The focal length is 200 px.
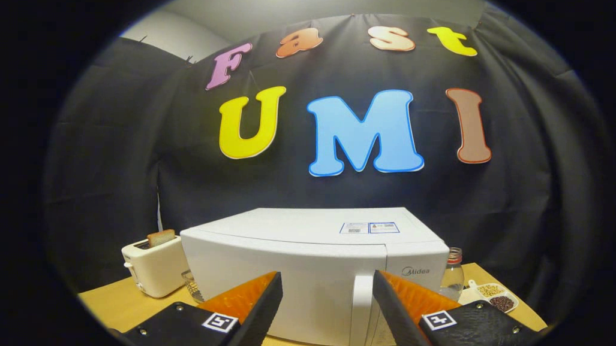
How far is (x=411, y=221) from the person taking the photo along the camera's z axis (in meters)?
0.27

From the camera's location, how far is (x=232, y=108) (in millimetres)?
753

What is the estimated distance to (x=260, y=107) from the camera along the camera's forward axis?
707 millimetres

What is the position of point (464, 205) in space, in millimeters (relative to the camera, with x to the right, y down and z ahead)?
(453, 92, 432)

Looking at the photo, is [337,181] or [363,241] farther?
[337,181]

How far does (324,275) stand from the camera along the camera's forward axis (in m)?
0.18

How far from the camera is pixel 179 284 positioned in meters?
0.40

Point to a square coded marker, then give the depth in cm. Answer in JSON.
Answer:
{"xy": [221, 322], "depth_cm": 5.7}

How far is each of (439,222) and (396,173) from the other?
0.697ft

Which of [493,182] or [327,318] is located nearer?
[327,318]

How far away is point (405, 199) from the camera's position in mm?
500

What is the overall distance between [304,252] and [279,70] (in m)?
0.80

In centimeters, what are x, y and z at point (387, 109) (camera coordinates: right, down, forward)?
(23.3, -22.8, 53.5)

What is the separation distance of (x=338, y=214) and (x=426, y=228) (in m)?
0.18

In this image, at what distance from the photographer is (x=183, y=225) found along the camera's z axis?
767mm

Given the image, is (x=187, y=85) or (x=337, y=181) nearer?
(x=337, y=181)

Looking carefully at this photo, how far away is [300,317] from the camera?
0.636 ft

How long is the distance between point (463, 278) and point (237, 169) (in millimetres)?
744
